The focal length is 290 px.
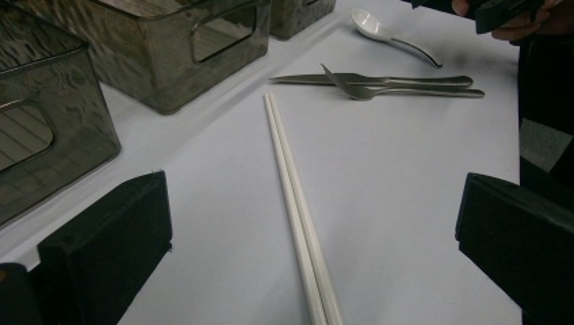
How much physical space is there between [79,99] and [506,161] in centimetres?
31.8

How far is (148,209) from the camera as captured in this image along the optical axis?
0.075 meters

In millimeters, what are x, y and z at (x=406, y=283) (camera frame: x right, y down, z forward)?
(68, 69, 167)

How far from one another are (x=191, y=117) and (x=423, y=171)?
0.191m

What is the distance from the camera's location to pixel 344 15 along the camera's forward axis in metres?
0.429

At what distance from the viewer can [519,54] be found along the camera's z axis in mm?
409

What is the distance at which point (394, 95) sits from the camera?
299 mm

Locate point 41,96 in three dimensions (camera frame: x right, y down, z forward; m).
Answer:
(-0.123, -0.033, 0.146)

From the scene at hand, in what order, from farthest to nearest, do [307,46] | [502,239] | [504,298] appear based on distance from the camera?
[307,46] > [504,298] > [502,239]

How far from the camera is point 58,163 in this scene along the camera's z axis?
16.9 cm

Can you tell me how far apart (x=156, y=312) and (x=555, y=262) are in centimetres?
15.4

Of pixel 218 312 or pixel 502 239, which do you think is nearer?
pixel 502 239

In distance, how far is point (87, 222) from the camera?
2.41 inches

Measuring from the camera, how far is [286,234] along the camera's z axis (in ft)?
0.588

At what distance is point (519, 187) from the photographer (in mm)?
75

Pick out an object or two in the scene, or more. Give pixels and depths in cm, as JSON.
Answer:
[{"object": "bins", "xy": [168, 46], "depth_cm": 20.5}, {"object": "chopsticks", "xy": [298, 209], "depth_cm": 19.3}]

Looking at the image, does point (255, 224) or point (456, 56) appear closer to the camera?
point (255, 224)

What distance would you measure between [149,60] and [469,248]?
212 mm
